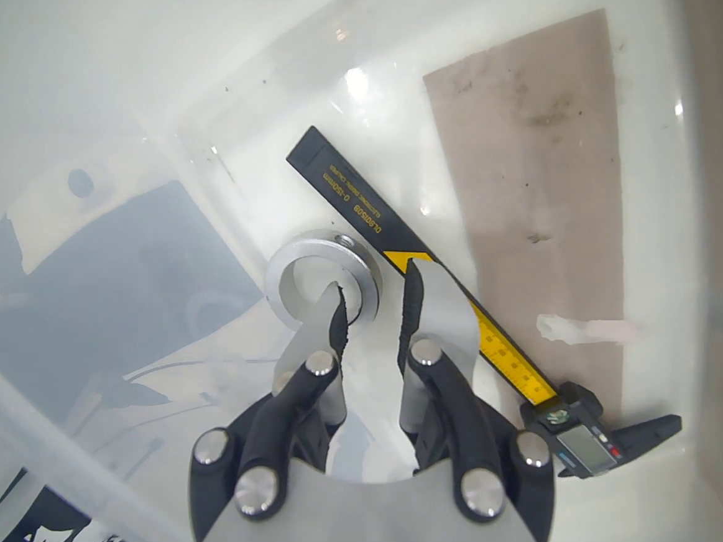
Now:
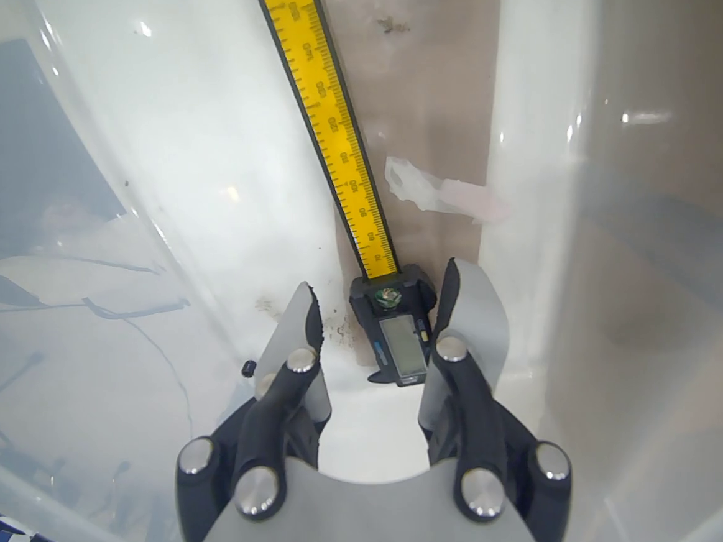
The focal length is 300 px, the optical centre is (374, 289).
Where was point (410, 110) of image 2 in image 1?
[555, 283]
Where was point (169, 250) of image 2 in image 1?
[357, 402]
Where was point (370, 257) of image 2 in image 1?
[530, 390]
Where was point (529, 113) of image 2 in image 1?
[654, 264]
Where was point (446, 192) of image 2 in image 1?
[590, 329]
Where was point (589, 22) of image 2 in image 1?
[694, 195]
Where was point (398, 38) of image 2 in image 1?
[543, 244]
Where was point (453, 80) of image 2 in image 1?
[588, 258]
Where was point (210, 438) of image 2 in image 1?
on the gripper
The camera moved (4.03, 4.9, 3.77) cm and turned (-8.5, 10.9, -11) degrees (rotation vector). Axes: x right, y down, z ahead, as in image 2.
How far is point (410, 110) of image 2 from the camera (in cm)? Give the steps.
Match in image 1: (555, 283)
Lens distortion: small
Corrected for the turn = (555, 283) rotated by (8.5, -10.9, 11) degrees = (488, 268)
Disparity in y = 268 - 110 = 158 px
Pixels from centre = 268 - 289 = -21 px
Depth = (focal length * move down - pixels from centre * move ahead) / disparity = (300 * 4.9 - (-21) * 3.77) / 158 = (1470 - (-79.17)) / 158 = 1549.17 / 158 = 9.8 cm
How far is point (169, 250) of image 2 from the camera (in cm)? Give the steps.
Match in image 1: (357, 402)
Lens distortion: small
Corrected for the turn = (357, 402) rotated by (8.5, -10.9, 11) degrees = (283, 346)
Disparity in x = 283 - 169 = 114 px
Pixels from centre = 283 - 374 = -91 px
Depth = (focal length * move right - pixels from centre * move ahead) / disparity = (300 * 4.03 - (-91) * 3.77) / 114 = (1209 - (-343.07)) / 114 = 1552.07 / 114 = 13.6 cm
